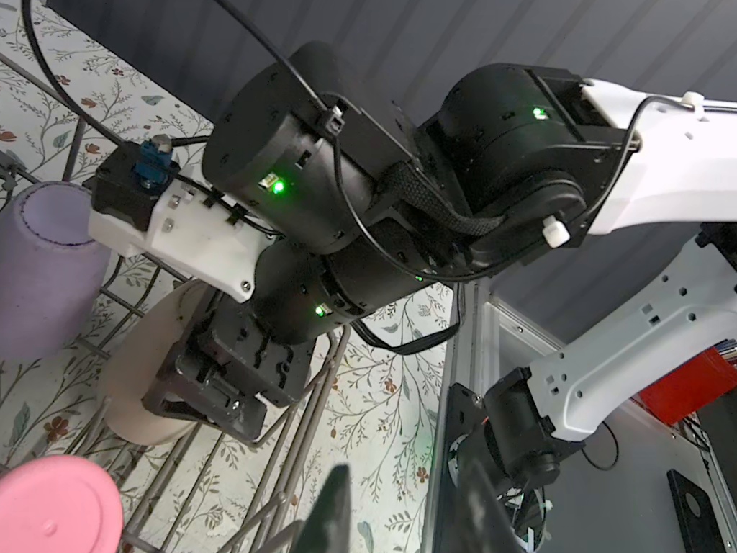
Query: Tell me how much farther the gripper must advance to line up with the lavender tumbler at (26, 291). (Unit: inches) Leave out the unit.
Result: 7.1
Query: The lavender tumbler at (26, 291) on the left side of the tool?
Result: Yes.
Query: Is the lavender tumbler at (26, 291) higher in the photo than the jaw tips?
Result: Yes.
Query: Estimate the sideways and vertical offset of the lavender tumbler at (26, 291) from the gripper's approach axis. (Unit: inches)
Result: left 9.1; down 3.4
